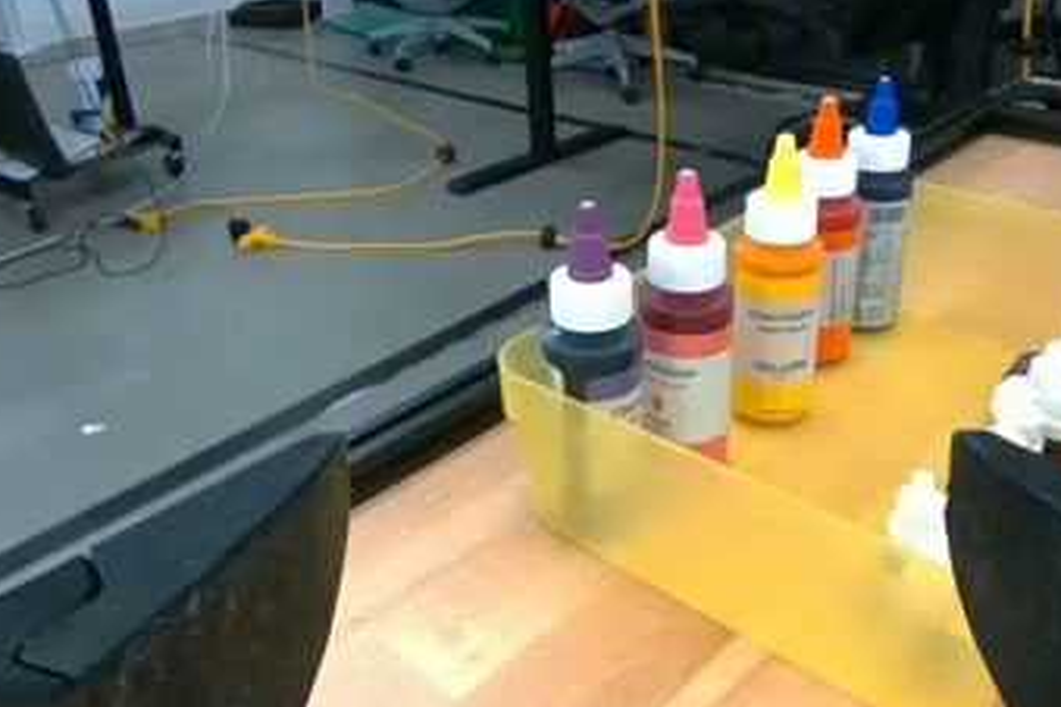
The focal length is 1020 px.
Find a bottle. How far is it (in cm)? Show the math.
Position in the image: (777, 323)
Endpoints: (774, 421), (783, 136)
Size in pixels = √((783 − 774)² + (421 − 136)²) = 285 px
True size ≈ 11.6 cm
Distance = focal length × true size ÷ size in pixels = 1020 × 11.6 ÷ 285 = 41.5 cm
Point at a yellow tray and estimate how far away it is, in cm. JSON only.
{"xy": [749, 533], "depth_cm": 30.2}
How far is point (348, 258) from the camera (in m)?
2.72
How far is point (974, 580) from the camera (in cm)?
9.9
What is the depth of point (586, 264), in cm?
33.7
